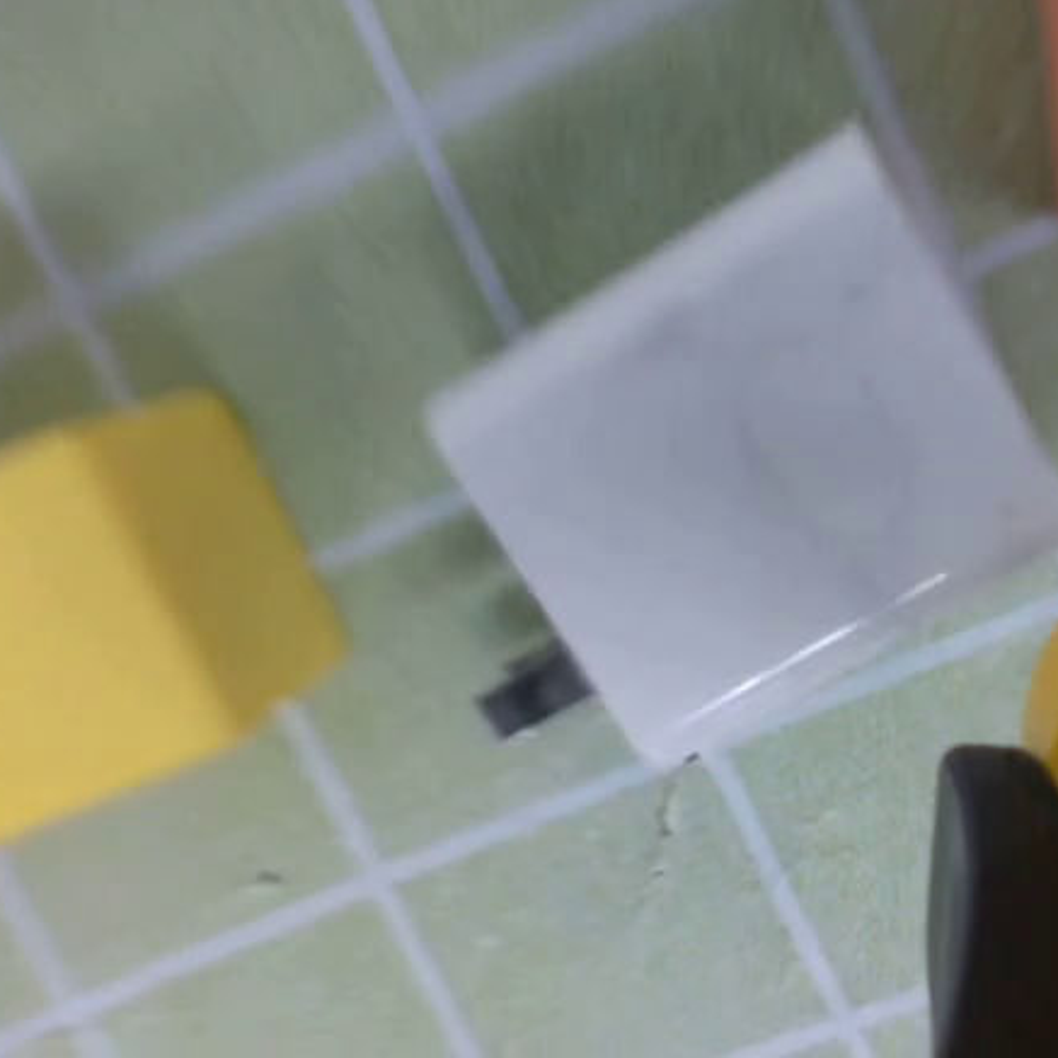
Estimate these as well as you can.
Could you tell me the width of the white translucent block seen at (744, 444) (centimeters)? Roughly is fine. 5 cm.
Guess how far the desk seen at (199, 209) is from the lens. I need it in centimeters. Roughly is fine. 17 cm.
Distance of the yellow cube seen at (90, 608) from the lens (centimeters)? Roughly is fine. 15 cm.
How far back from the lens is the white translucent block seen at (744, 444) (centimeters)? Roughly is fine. 14 cm.
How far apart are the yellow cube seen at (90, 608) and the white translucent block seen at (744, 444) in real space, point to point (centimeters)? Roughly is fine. 7 cm.
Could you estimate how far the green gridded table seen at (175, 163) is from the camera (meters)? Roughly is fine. 0.17 m.
